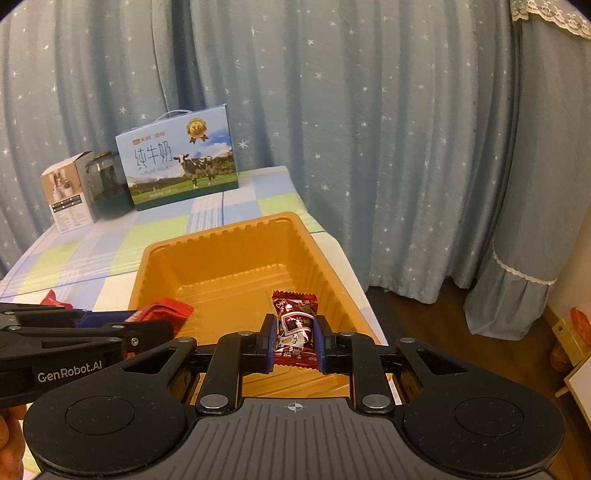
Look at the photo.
Tell which is farther away: the point at column 389, row 324 or the dark red sweet near column 295, row 325.
Answer: point at column 389, row 324
From where this photo was taken, how far away is the small white box near column 68, row 195? I need it in cm. Digits only.
Answer: 53.2
Please determine how far apart the dark red sweet near column 295, row 325 and the small white box near column 68, row 195 are. I need it in cm. Digits only.
Answer: 74.0
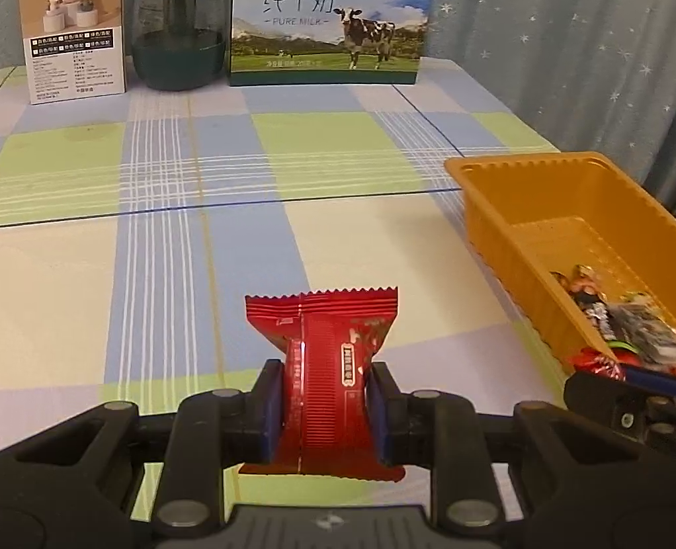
Tell which is farther away: the red packet near column 321, row 363 or the point at column 276, row 139.
Answer: point at column 276, row 139
From where this photo was taken, how far away is the point at column 633, row 44? I need it in cm. Digits only.
Answer: 94.9
Please determine how far apart the red packet near column 321, row 363 and the point at column 662, row 231 are. I need it in cm. Digits only.
Answer: 41.3
